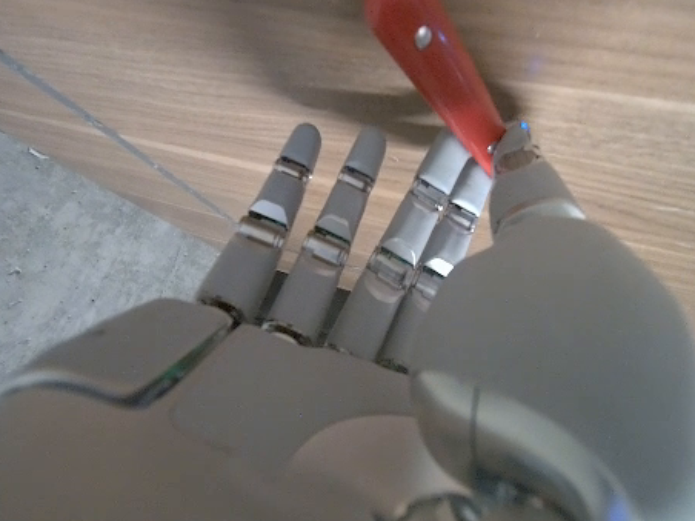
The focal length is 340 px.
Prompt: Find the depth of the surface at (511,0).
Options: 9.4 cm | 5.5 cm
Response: 9.4 cm

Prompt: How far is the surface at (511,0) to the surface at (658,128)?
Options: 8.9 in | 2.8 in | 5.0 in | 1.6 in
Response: 2.8 in

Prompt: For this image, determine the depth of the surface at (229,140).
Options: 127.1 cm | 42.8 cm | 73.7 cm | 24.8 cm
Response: 24.8 cm

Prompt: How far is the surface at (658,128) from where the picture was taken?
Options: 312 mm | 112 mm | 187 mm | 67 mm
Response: 112 mm

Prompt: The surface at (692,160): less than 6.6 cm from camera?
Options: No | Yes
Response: No

